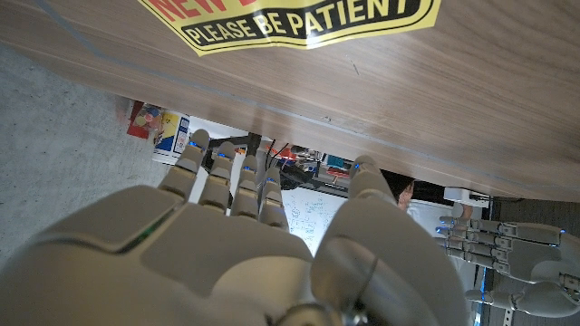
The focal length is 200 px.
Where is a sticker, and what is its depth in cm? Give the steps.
Position in the image: (220, 25)
Endpoints: (169, 28), (425, 28)
Span in the image = 425 − 169 = 256 px
Actual span ≈ 26.1 cm
Distance from the camera = focal length × actual span / span in the image = 200 × 26.1 / 256 = 20.4 cm
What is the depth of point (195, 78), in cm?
35.5
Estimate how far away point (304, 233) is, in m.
2.155
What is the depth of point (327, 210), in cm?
216.3
